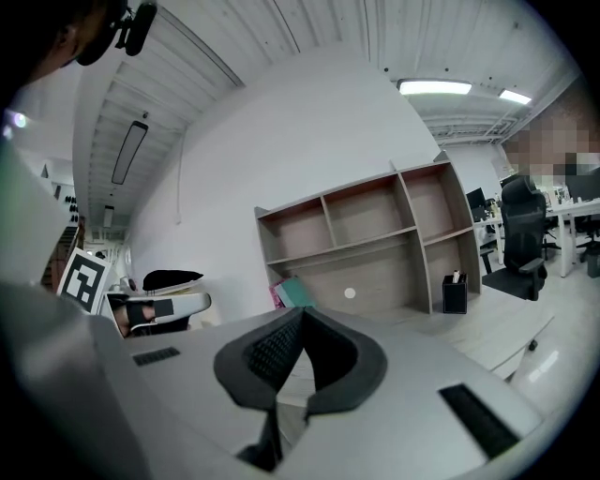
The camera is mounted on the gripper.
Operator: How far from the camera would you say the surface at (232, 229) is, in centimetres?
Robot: 83.4 centimetres
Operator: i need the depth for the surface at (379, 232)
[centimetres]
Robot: 57.7 centimetres
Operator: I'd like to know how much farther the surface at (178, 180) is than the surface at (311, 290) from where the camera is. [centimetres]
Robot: 46.4 centimetres
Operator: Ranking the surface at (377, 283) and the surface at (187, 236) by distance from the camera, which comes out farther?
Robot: the surface at (187, 236)
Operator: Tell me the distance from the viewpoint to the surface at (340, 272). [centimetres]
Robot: 62.5 centimetres
